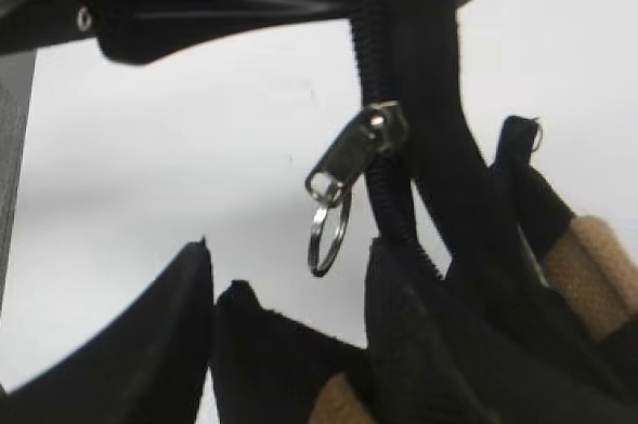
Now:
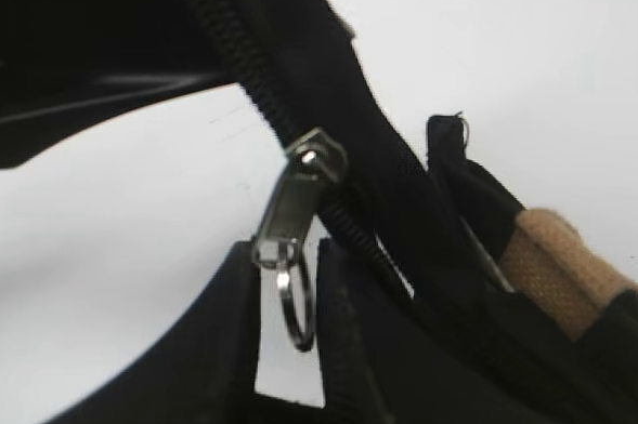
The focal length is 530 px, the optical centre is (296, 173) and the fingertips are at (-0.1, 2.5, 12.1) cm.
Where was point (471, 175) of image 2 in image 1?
[535, 176]
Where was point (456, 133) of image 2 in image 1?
[528, 137]
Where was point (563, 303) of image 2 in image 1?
[595, 305]
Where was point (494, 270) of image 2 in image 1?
[535, 267]
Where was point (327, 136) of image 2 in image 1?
[400, 111]
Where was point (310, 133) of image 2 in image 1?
[388, 103]
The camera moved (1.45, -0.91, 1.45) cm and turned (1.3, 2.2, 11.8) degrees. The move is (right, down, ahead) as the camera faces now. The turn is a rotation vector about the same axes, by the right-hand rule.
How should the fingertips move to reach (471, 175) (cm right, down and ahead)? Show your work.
In image 1: (535, 176)
Lens distortion: small
Without the rotation = (535, 176) rotated by (-1.3, -2.2, -11.8) degrees = (508, 142)
Disparity in x = 508 - 471 = 37 px
Pixels from centre = 508 - 296 = 212 px
Depth = (focal length * move right - pixels from centre * move ahead) / disparity = (530 * 1.45 - 212 * 1.45) / 37 = (768.5 - 307.4) / 37 = 461.1 / 37 = 12.5 cm
Right of the camera = (x - centre x) * depth / focal length = (471 - 296) * 12.5 / 530 = 4.1 cm
Down from the camera = (y - centre y) * depth / focal length = (175 - 173) * 12.5 / 530 = 0.0 cm
Offset = (right, down, depth) - fingertips = (4.1, 0.0, 12.5) - (-0.1, 2.5, 12.1) = (4.2, -2.5, 0.4) cm
Between the fingers? no
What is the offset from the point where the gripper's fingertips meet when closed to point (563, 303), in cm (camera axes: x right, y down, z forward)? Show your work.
In image 1: (595, 305)
Lens distortion: small
Without the rotation = (595, 305) rotated by (-1.3, -2.2, -11.8) degrees = (591, 254)
Disparity in y = 254 - 303 = -49 px
Pixels from centre = 254 - 173 = 81 px
Depth = (focal length * move down - pixels from centre * move ahead) / disparity = (530 * (-0.91) - 81 * 1.45) / (-49) = (-482.3 - 117.45) / (-49) = -599.75 / (-49) = 12.2 cm
Right of the camera = (x - centre x) * depth / focal length = (563 - 296) * 12.2 / 530 = 6.1 cm
Down from the camera = (y - centre y) * depth / focal length = (303 - 173) * 12.2 / 530 = 3.0 cm
Offset = (right, down, depth) - fingertips = (6.1, 3.0, 12.2) - (-0.1, 2.5, 12.1) = (6.2, 0.5, 0.1) cm
Between the fingers? no
